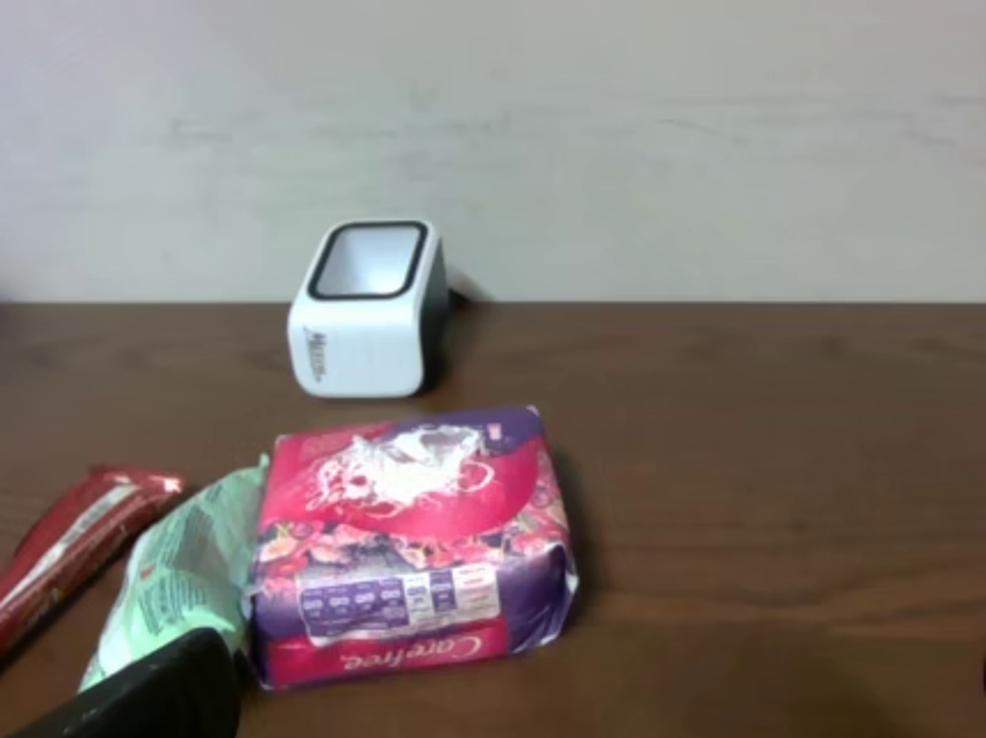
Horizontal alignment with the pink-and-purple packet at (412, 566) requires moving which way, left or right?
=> left
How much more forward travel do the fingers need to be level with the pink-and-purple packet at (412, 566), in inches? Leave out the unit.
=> 6.3
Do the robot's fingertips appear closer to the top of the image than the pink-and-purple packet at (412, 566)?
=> no
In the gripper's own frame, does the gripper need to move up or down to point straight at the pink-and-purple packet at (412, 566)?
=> down
